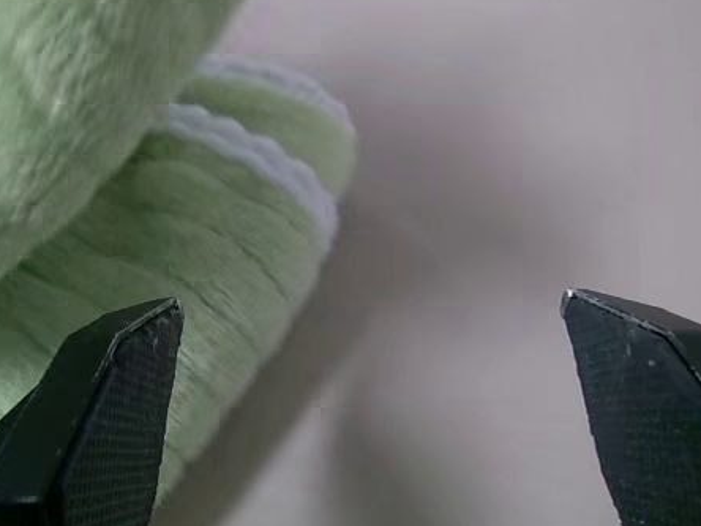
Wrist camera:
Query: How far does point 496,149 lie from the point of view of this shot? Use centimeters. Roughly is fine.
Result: 17
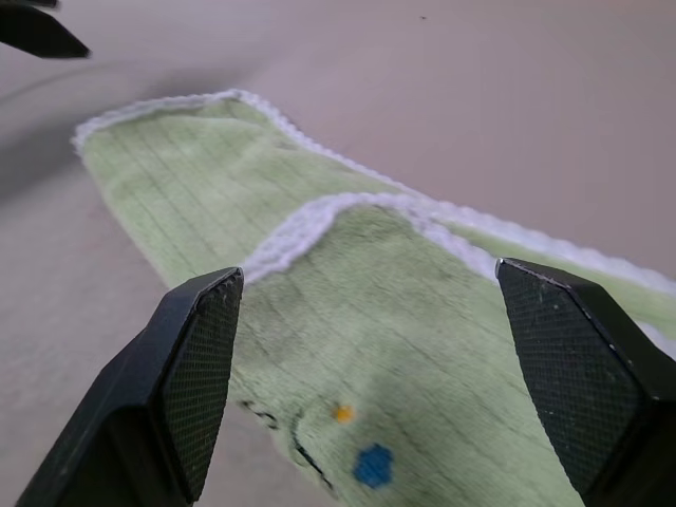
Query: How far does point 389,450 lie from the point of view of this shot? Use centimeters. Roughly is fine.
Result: 13
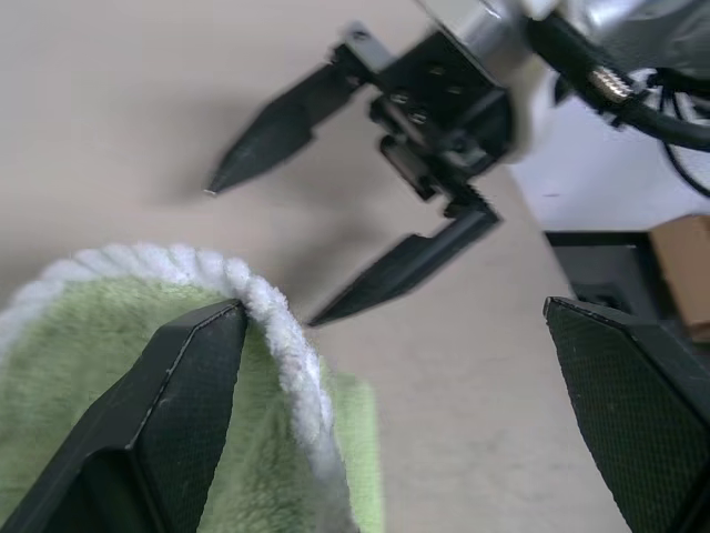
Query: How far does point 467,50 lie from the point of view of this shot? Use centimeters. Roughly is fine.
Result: 15
